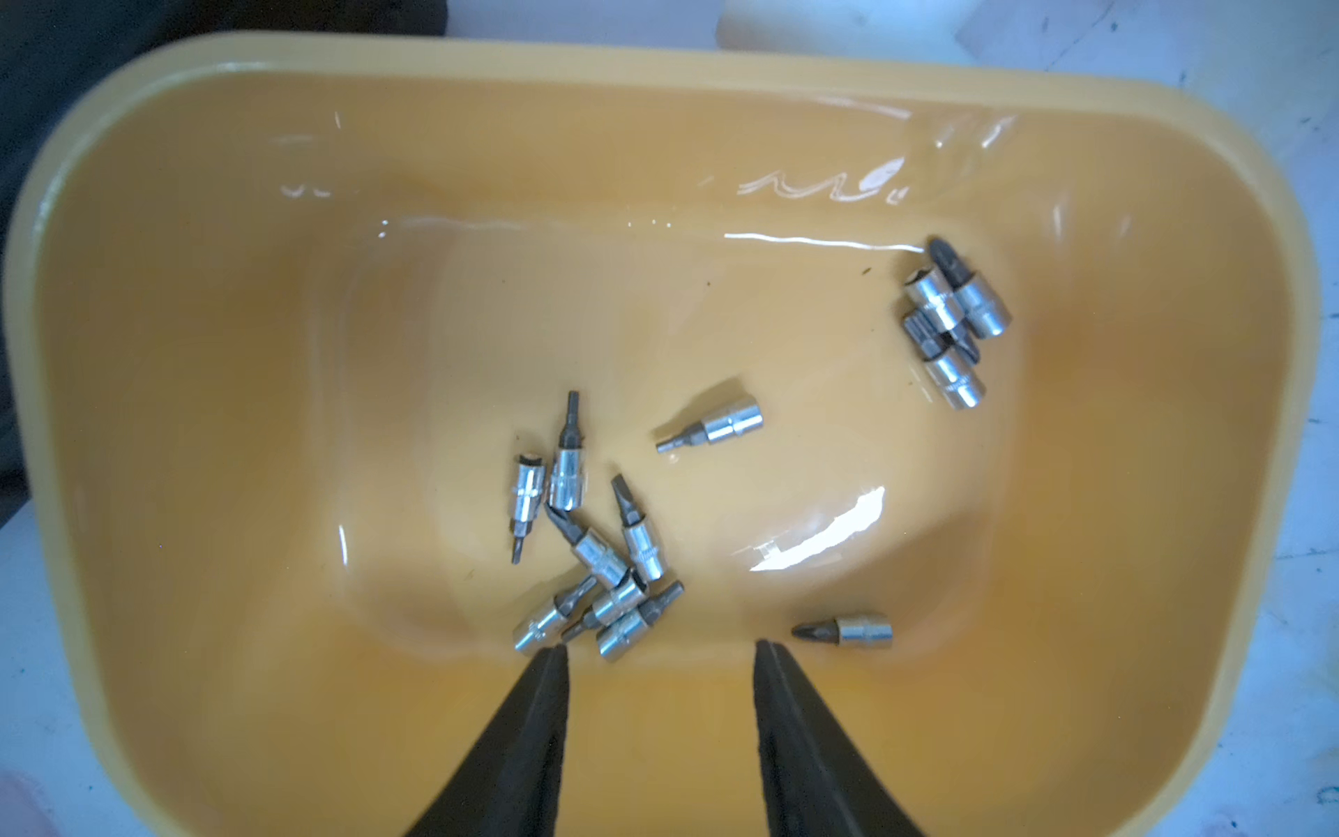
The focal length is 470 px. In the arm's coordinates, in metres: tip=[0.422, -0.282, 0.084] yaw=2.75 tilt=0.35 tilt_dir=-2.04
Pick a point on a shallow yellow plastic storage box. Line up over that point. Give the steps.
Shallow yellow plastic storage box: at (341, 242)
Spot straight below the gripper: (656, 553)
Gap right in the image ≈ -0.089 m
Gap up in the image ≈ 0.089 m
Image right, in the arm's axes = (cos(yaw), sin(yaw)) = (cos(2.75), sin(2.75)) = (-0.924, 0.382)
Image up, in the arm's axes = (-sin(yaw), cos(yaw)) = (-0.382, -0.924)
Move = gap right × image right + gap up × image up = -0.089 × (-0.924, 0.382) + 0.089 × (-0.382, -0.924) = (0.048, -0.116) m
Goal = tip + move = (0.422, -0.282) + (0.048, -0.116) = (0.470, -0.398) m
Length of the move = √(0.048² + (-0.116)²) = 0.126 m
Already lined up (within 0.02 m)? 0.126 ≥ 0.02, so no
